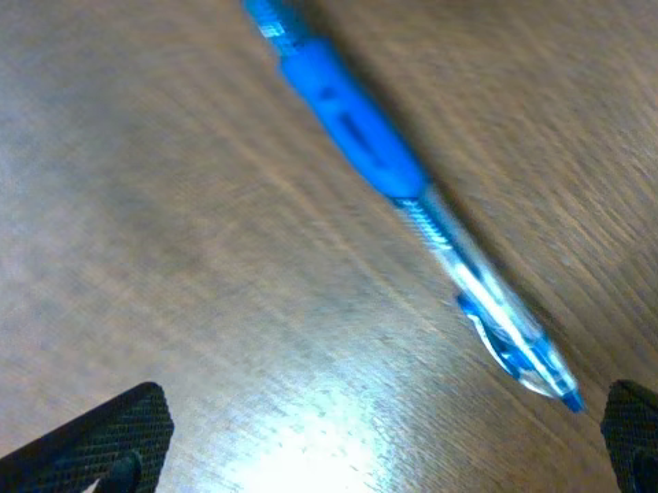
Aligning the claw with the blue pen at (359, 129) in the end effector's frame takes 7mm to the left and 52mm up.
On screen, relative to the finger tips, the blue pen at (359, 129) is higher.
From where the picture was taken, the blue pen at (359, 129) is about 100mm away.
